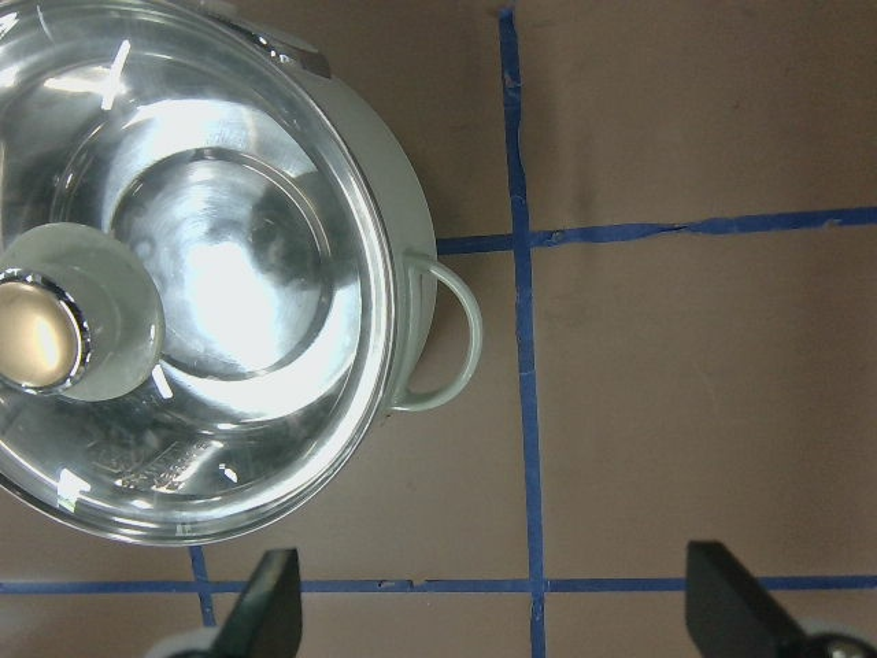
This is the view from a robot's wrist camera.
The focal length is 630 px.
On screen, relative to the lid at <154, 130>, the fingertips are lower.
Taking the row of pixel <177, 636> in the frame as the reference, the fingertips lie above it.
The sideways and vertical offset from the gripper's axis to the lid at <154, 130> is 6.2 in to the left and 5.6 in up.
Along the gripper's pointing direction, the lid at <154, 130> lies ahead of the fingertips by 6.8 in.
